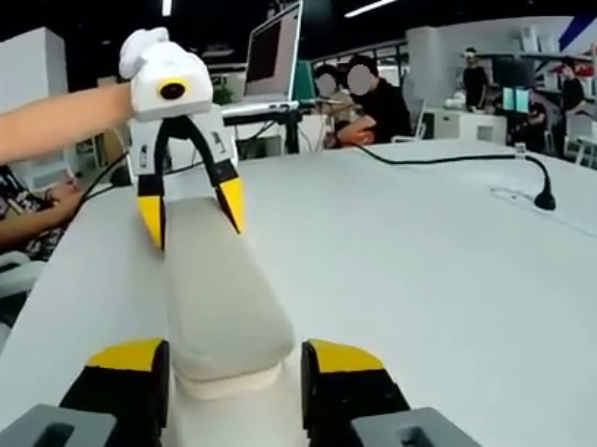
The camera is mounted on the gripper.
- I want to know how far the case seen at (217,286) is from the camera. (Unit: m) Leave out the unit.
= 0.170
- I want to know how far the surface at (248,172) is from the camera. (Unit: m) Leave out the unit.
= 0.570
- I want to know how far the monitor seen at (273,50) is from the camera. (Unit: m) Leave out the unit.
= 0.708
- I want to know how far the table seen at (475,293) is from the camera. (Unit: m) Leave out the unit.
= 0.198
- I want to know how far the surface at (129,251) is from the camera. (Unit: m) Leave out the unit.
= 0.269
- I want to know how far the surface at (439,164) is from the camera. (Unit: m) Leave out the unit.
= 0.593
